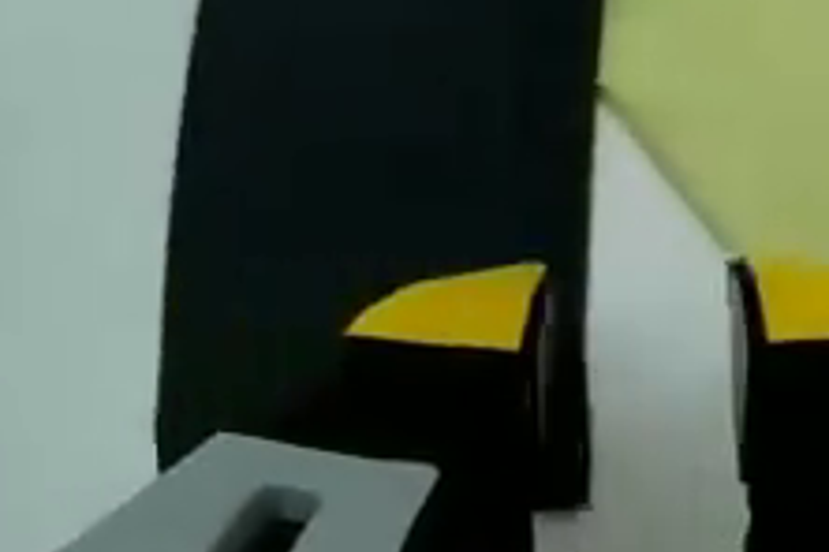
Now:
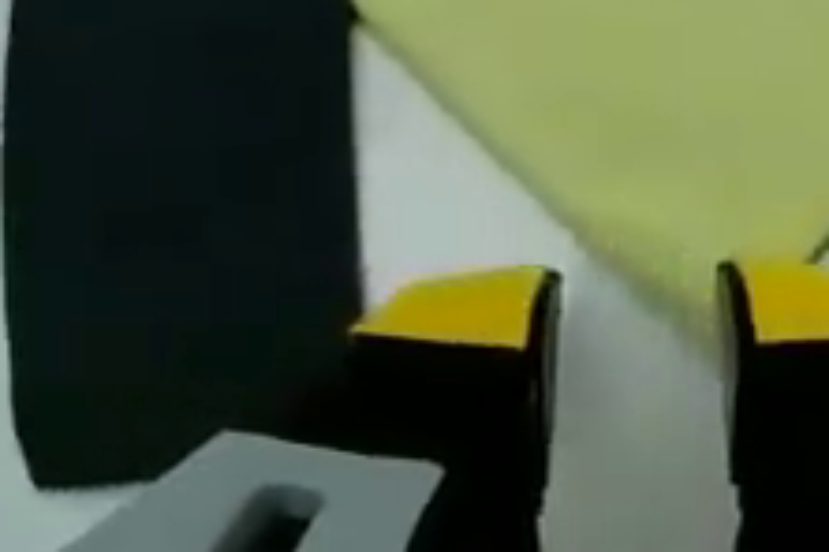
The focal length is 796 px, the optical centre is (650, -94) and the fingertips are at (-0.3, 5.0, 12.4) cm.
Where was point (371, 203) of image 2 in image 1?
[595, 277]
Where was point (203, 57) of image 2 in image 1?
[426, 106]
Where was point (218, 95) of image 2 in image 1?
[440, 147]
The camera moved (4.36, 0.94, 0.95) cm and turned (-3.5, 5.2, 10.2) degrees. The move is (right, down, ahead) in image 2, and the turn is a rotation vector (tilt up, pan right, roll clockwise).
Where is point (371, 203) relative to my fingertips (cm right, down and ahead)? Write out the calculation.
Same point in image 1: (595, 277)
Lens distortion: too large to triangulate
Depth ≈ 14.3 cm
Right of the camera ≈ -5.5 cm
Down from the camera ≈ 5.9 cm
Offset = (right, down, depth) - fingertips = (-5.5, 5.9, 14.3) - (-0.3, 5.0, 12.4) = (-5.2, 0.9, 1.9) cm
Between the fingers? no
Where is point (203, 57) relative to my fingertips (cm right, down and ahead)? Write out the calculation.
Same point in image 1: (426, 106)
Lens distortion: too large to triangulate
Depth ≈ 15.7 cm
Right of the camera ≈ -10.1 cm
Down from the camera ≈ 3.4 cm
Offset = (right, down, depth) - fingertips = (-10.1, 3.4, 15.7) - (-0.3, 5.0, 12.4) = (-9.8, -1.6, 3.3) cm
Between the fingers? no
